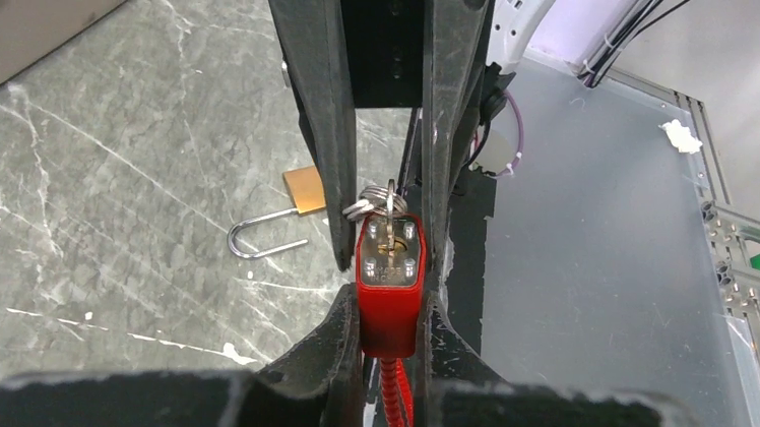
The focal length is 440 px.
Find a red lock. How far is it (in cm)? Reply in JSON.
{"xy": [389, 269], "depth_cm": 11.6}
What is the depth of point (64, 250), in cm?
41.2
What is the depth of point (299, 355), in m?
0.087
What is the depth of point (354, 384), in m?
0.072
